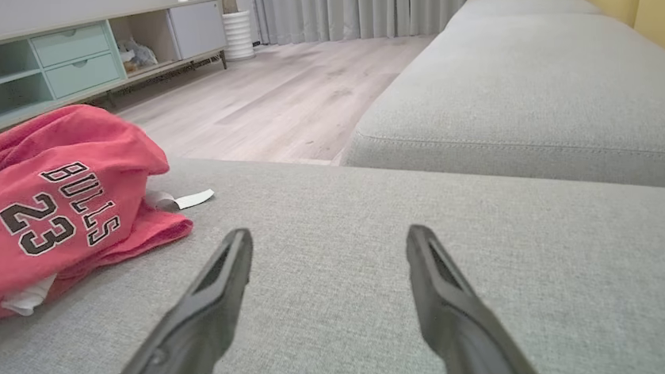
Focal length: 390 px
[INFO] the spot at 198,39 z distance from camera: 269.6 cm
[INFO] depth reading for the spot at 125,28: 249.6 cm
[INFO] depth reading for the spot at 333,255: 24.8 cm
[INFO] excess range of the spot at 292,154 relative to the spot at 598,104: 87.7 cm
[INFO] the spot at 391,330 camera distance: 19.0 cm
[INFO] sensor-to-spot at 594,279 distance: 20.7 cm
